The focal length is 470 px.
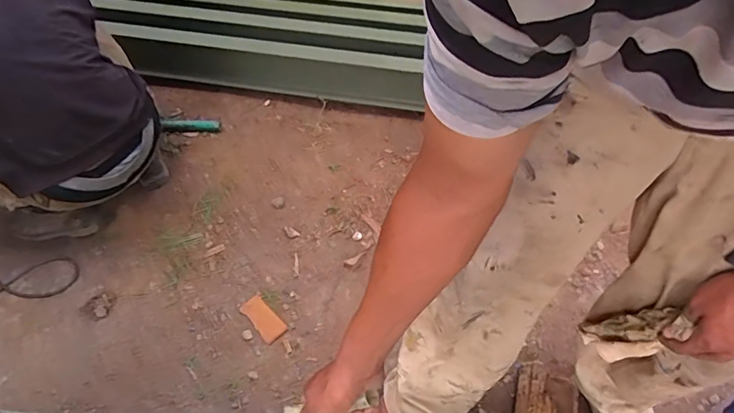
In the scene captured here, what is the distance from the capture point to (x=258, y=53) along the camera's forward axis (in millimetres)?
1565

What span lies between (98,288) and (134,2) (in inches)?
45.16

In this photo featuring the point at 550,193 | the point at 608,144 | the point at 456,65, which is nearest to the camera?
the point at 456,65

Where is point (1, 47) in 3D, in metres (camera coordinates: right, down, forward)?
(-0.676, -0.295, 0.867)

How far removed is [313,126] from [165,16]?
684 millimetres

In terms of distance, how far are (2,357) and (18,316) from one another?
10.0 centimetres

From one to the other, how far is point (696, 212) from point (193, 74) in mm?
1501

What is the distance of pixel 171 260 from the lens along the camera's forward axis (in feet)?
3.956

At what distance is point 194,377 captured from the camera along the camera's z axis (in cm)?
101.3

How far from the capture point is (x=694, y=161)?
1.582 feet

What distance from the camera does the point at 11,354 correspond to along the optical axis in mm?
1043

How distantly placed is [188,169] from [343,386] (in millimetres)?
1092

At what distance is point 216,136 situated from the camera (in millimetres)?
1531

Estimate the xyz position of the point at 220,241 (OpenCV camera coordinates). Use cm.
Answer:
(-38.9, 9.3, 125.0)

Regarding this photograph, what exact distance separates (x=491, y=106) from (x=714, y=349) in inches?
17.84

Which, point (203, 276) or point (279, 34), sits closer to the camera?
point (203, 276)

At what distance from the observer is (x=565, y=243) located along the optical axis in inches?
23.34

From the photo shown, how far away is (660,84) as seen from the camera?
0.264 m

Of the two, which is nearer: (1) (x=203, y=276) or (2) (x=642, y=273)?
(2) (x=642, y=273)

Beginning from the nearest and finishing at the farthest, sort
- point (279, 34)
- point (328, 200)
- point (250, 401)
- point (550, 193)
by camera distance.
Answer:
point (550, 193), point (250, 401), point (328, 200), point (279, 34)

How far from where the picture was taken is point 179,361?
1036 mm

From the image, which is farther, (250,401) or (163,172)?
(163,172)

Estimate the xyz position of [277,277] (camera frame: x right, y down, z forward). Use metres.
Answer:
(-0.226, 0.179, 1.182)
